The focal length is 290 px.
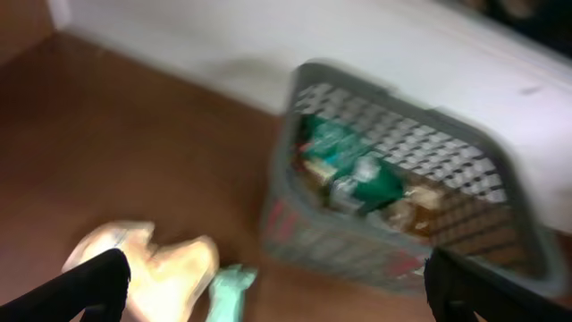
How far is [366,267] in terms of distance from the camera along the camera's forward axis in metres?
0.468

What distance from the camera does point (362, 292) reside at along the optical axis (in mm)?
582

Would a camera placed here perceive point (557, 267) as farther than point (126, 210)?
No

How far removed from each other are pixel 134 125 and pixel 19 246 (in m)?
0.290

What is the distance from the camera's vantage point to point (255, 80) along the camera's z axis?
73.4 cm

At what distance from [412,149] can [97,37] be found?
806mm

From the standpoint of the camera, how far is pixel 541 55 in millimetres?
552

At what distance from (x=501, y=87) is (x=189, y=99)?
710 mm

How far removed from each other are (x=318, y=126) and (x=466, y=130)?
1.003 feet

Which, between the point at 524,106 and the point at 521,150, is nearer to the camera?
the point at 524,106

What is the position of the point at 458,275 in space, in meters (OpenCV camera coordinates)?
(0.046, 0.031, 0.078)

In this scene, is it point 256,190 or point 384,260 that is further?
point 256,190

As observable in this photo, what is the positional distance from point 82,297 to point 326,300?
1.789 feet

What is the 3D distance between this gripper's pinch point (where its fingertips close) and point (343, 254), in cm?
36.4

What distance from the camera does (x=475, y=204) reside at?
21.64 inches

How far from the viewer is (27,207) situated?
474 millimetres

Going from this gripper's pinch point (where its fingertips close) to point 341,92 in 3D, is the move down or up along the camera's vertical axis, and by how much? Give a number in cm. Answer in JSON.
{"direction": "up", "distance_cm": 15.8}

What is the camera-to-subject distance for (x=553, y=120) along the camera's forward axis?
64.6cm

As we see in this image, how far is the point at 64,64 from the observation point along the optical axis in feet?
2.160

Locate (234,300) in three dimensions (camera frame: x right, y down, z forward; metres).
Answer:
(-0.083, 0.220, 0.456)

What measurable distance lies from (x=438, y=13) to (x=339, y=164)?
1.203ft

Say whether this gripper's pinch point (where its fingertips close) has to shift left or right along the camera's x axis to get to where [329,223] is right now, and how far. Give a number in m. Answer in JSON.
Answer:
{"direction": "right", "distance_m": 0.047}

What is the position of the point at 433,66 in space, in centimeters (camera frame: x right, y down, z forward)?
(31.2, -20.2, 61.3)

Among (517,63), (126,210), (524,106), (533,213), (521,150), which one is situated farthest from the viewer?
(521,150)

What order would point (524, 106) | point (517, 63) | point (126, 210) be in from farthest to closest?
point (524, 106) → point (517, 63) → point (126, 210)

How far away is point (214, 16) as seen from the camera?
631mm

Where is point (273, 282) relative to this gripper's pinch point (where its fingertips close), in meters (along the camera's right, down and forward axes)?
(-0.024, 0.190, 0.442)
